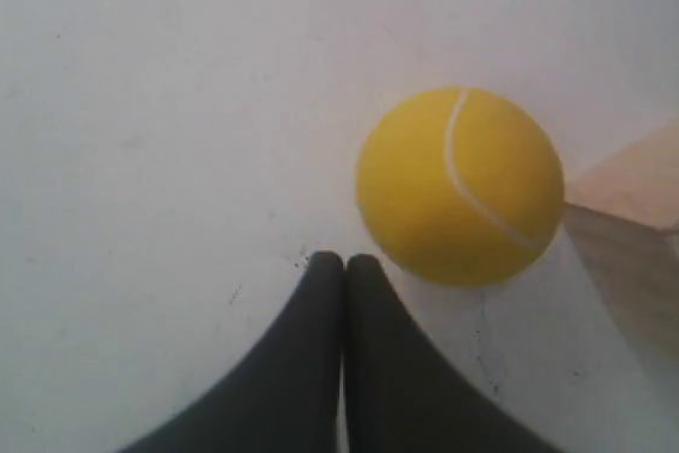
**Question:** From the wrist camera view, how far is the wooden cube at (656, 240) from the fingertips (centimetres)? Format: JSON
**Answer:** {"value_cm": 8.5}

